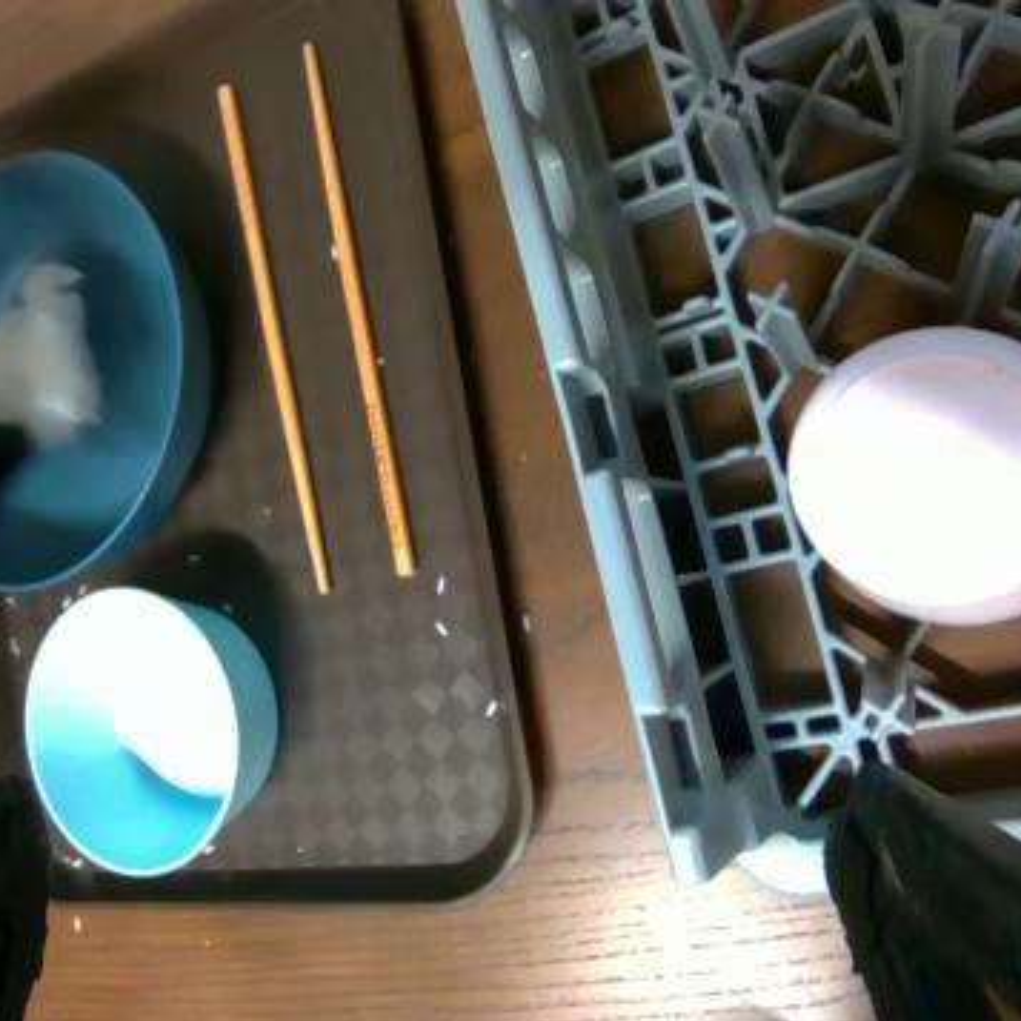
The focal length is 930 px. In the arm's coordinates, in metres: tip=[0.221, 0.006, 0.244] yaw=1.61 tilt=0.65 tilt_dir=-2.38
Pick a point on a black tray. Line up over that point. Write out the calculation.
Black tray: pixel (387, 819)
Where the gripper would land: (756, 645)
Gap right in the image ≈ -0.146 m
Gap up in the image ≈ -0.079 m
Image right, in the arm's axes = (cos(yaw), sin(yaw)) = (cos(1.61), sin(1.61)) = (-0.039, 0.999)
Image up, in the arm's axes = (-sin(yaw), cos(yaw)) = (-0.999, -0.039)
Move = gap right × image right + gap up × image up = -0.146 × (-0.039, 0.999) + (-0.079) × (-0.999, -0.039) = (0.085, -0.143) m
Target = tip + move = (0.221, 0.006) + (0.085, -0.143) = (0.306, -0.137) m
Distance to move = √(0.085² + (-0.143)²) = 0.166 m
Lined up to begin with (within 0.02 m)? 0.166 ≥ 0.02, so no
